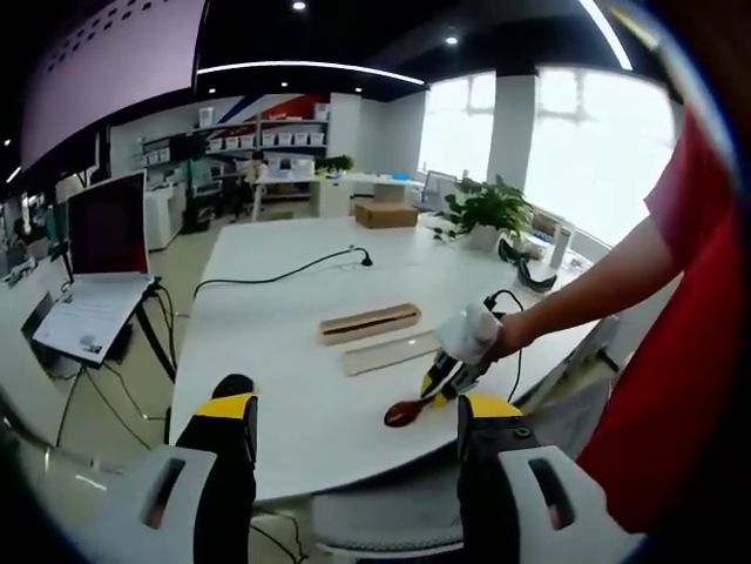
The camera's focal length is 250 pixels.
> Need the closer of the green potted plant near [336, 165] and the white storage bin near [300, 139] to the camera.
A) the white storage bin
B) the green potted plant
B
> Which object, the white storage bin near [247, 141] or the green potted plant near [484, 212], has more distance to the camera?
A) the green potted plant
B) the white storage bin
B
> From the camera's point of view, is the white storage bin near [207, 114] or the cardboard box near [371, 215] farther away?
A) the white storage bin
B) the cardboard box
A
